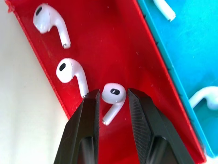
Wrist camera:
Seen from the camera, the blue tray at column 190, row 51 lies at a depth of 107 millimetres.
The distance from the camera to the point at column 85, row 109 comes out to 69 millimetres.
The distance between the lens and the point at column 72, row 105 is 111 millimetres.
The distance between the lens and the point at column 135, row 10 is 75 millimetres.
